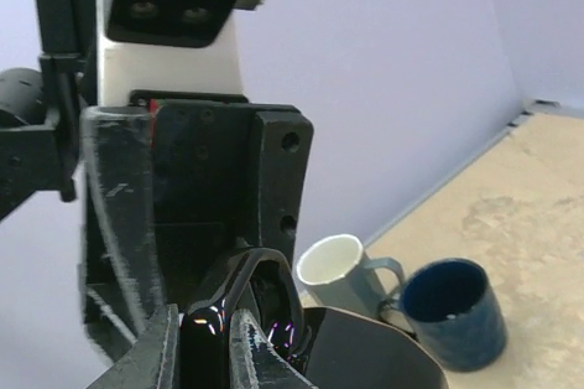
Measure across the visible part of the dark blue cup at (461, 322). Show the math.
Real span ≈ 11.7 cm
Edges: (426, 265), (488, 365)
Span in the image = sqrt((488 - 426)^2 + (365 - 265)^2) = 118 px
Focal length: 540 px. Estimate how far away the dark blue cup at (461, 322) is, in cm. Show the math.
Depth = focal length * real span / span in the image = 540 * 11.7 / 118 = 53.5 cm
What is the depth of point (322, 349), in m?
0.158
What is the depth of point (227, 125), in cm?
20.7
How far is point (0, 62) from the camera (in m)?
0.613
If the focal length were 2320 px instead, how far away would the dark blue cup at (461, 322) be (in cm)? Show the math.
Depth = focal length * real span / span in the image = 2320 * 11.7 / 118 = 230.0 cm
